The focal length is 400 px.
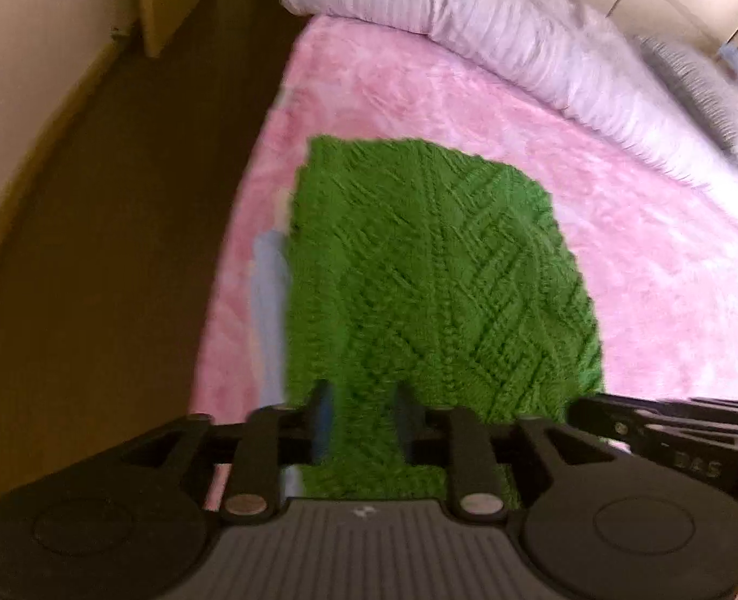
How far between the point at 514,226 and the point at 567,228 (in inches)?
10.39

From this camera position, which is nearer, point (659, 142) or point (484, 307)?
point (484, 307)

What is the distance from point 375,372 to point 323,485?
0.180ft

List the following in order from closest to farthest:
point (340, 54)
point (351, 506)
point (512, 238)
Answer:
point (351, 506)
point (512, 238)
point (340, 54)

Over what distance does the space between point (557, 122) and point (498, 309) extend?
1.624ft

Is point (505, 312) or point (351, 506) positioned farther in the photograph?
point (505, 312)

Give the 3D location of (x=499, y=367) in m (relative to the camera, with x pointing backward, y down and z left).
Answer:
(-0.186, 0.033, -0.063)

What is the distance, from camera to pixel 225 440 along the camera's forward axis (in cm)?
8.4

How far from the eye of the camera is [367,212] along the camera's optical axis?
0.221 meters

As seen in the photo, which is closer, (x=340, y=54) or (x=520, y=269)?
(x=520, y=269)

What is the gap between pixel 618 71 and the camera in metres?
0.497

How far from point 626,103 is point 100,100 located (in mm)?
1395

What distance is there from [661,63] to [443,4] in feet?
2.138

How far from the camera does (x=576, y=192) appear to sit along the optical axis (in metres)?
0.483

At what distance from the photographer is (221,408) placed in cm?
26.1

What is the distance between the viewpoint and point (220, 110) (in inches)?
40.76

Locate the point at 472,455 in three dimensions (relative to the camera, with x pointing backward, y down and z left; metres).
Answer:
(-0.076, 0.032, -0.021)

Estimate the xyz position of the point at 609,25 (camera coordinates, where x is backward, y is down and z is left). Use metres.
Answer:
(-0.667, -0.651, -0.579)

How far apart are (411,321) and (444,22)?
1.590ft

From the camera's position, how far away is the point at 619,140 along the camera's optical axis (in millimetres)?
547

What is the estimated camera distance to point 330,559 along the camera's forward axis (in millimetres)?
50

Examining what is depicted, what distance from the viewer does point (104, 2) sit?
801 mm

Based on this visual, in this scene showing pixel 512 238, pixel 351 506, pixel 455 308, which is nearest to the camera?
pixel 351 506
